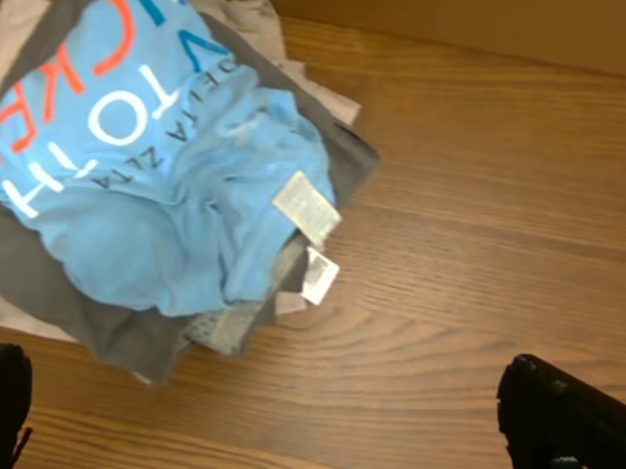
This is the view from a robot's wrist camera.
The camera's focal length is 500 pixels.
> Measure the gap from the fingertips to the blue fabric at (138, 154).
26.2 cm.
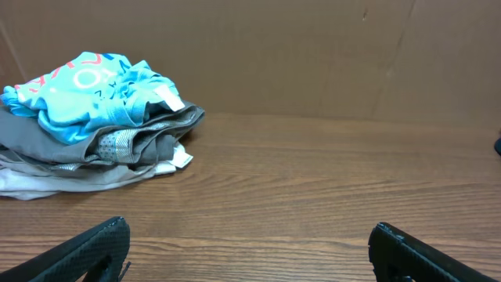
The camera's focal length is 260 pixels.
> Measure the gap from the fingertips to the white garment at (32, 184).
35.5 cm.
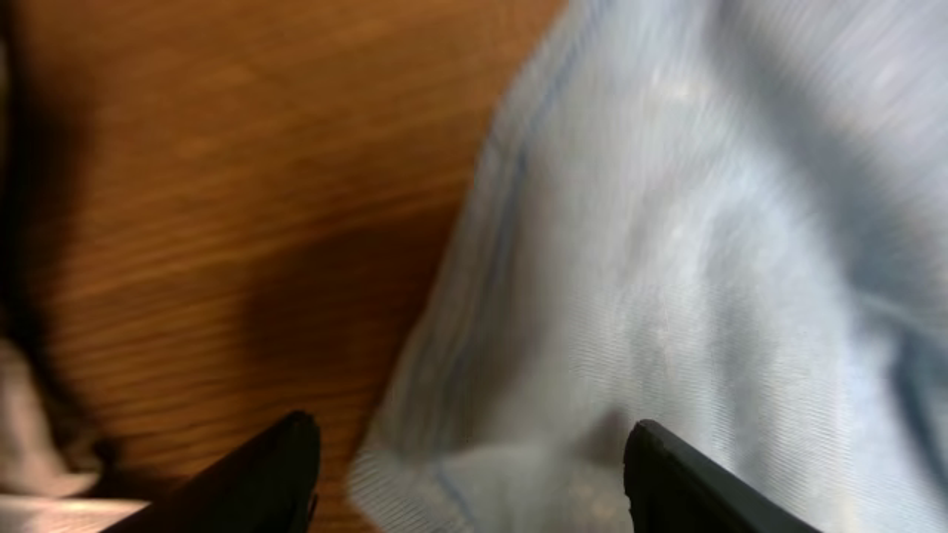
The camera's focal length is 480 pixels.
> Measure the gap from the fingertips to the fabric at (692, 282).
6.1 cm.
